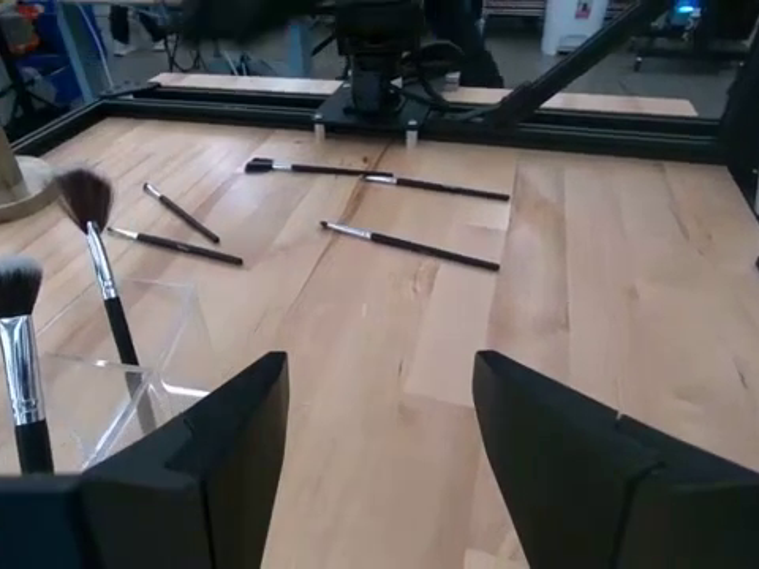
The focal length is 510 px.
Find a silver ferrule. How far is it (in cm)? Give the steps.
Location: (16, 337)
Edges: (14, 318), (31, 422)
Size in the image = √((31 - 14)² + (422 - 318)²) = 105 px
True size ≈ 4.5 cm
Distance from the camera = focal length · true size / size in the image = 510 · 4.5 / 105 = 21.9 cm
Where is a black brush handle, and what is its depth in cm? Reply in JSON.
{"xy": [30, 433], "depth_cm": 21.5}
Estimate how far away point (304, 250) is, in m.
0.415
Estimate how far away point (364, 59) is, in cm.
54.2
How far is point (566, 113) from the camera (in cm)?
55.2
